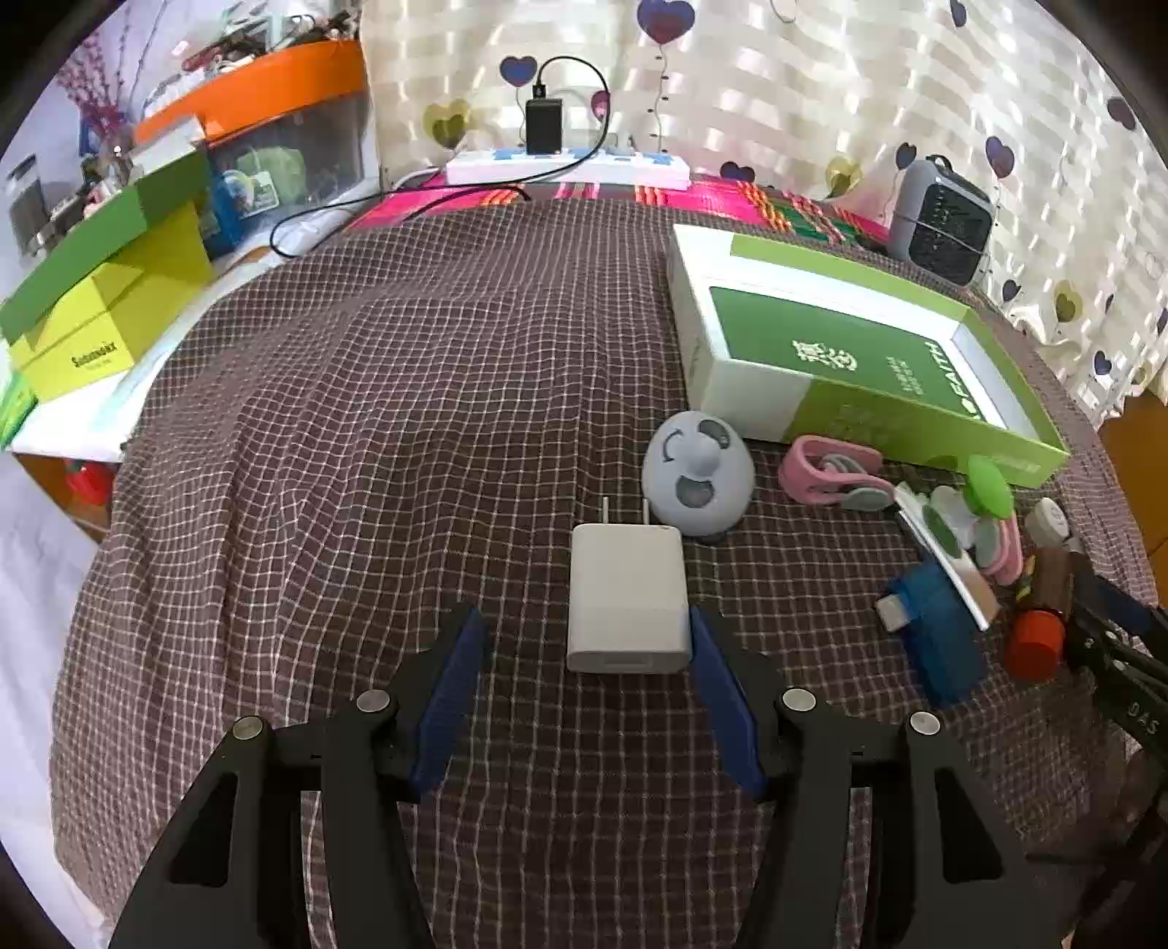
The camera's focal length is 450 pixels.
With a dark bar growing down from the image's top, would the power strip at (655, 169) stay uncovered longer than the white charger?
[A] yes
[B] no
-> B
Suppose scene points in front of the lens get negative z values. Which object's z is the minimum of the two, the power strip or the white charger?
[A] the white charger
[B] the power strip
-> B
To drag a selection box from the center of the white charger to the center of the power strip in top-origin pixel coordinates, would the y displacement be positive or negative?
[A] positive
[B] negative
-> B
